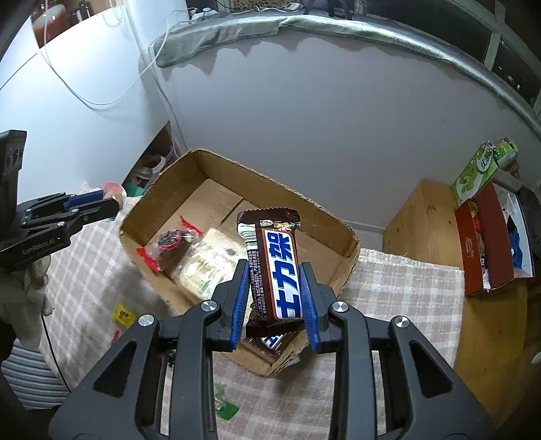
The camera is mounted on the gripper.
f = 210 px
The point at column 385, row 355 from the chocolate bar at pixel column 276, row 267, distance? Answer: ~7.5 centimetres
Is the separation between the chocolate bar at pixel column 276, row 267 and the camera under 6 centimetres? Answer: No
Which is farther away in this picture, the point at column 385, row 355 or the point at column 434, row 119? Answer: The point at column 434, row 119
